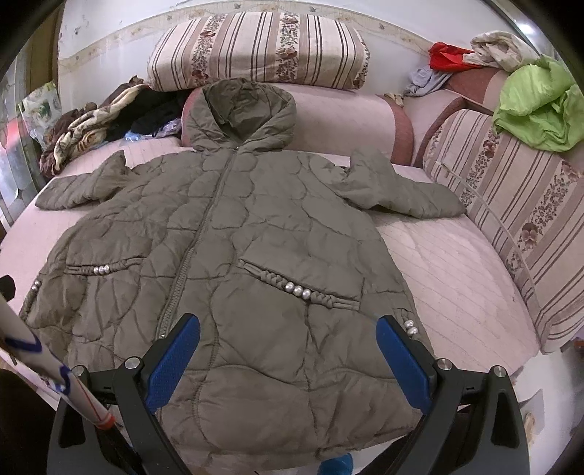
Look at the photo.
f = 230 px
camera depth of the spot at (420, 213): 16.6 inches
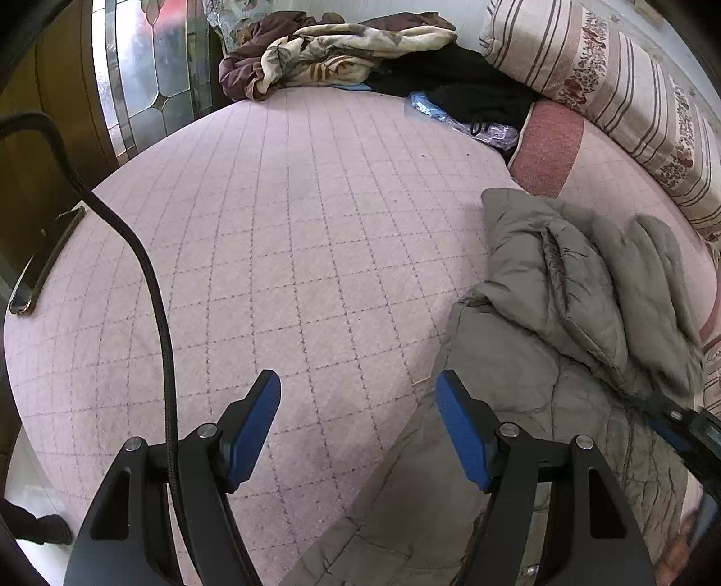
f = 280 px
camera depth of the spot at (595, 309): 6.4 inches
